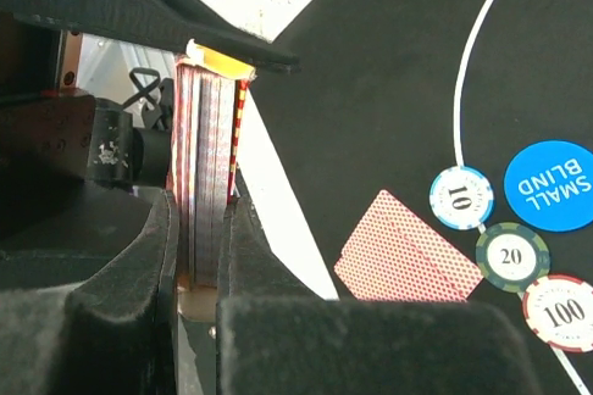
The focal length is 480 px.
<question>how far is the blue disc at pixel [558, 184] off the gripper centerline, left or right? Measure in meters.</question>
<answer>Looks like 0.187 metres to the right.</answer>
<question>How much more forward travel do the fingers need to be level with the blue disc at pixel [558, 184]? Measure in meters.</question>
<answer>The blue disc at pixel [558, 184] is 0.069 metres ahead.</answer>
